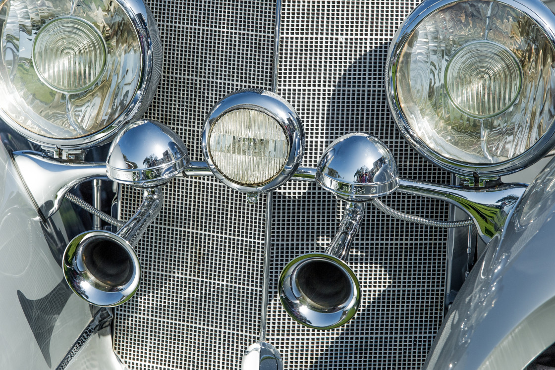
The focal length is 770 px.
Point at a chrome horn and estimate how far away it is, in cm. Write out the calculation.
Location: (328, 271)
Opposite edges: (308, 325), (370, 135)
Span in pixels = √((370 − 308)² + (325 − 135)²) = 200 px
Real span ≈ 33.1 cm
Distance = focal length × real span ÷ span in pixels = 770 × 33.1 ÷ 200 = 127.4 cm
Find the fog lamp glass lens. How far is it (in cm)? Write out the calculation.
Location: (248, 146)
Opposite edges: (211, 128), (285, 164)
Span in pixels = √((285 − 211)² + (164 − 128)²) = 82 px
Real span ≈ 13.4 cm
Distance = focal length × real span ÷ span in pixels = 770 × 13.4 ÷ 82 = 125.8 cm
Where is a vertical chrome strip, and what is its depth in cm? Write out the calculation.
Location: (266, 264)
Opposite edges: (262, 341), (270, 190)
Span in pixels = √((270 − 262)² + (341 − 190)²) = 151 px
Real span ≈ 30.3 cm
Distance = focal length × real span ÷ span in pixels = 770 × 30.3 ÷ 151 = 154.5 cm
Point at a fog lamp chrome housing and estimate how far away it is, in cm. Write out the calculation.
Location: (252, 141)
Opposite edges: (230, 94), (274, 187)
Span in pixels = √((274 − 230)² + (187 − 94)²) = 103 px
Real span ≈ 16.8 cm
Distance = focal length × real span ÷ span in pixels = 770 × 16.8 ÷ 103 = 125.6 cm
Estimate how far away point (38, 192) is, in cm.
149.7
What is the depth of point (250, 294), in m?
1.573
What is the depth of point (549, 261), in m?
1.136
